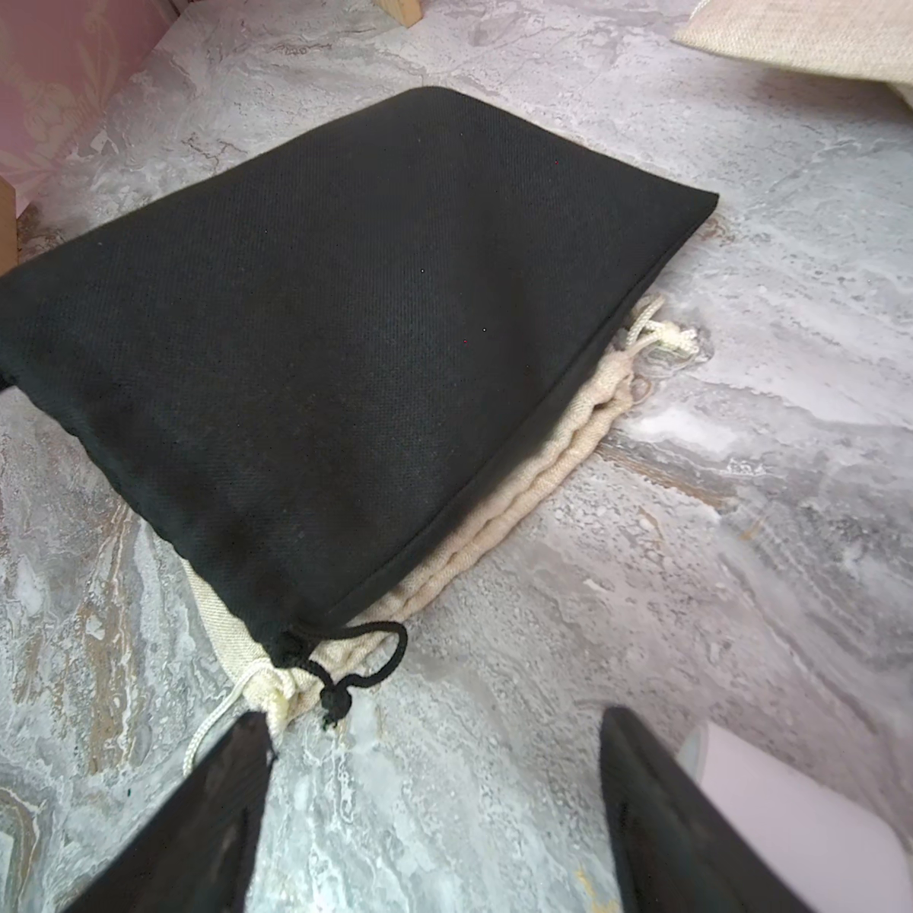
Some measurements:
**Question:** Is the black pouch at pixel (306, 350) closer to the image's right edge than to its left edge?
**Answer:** no

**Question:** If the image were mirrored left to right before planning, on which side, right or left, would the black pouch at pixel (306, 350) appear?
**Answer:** right

